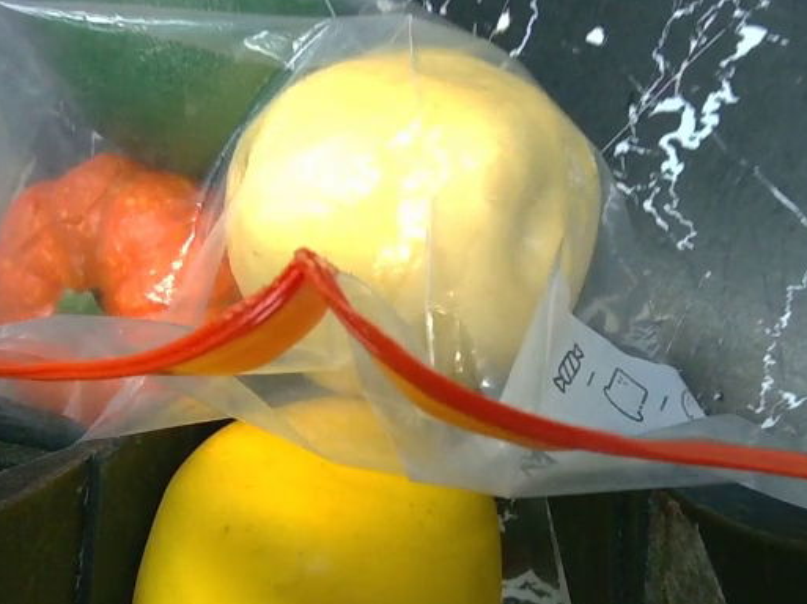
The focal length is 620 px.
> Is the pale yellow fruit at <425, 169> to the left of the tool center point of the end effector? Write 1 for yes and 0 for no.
0
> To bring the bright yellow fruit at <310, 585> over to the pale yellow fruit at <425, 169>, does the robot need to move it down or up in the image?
Up.
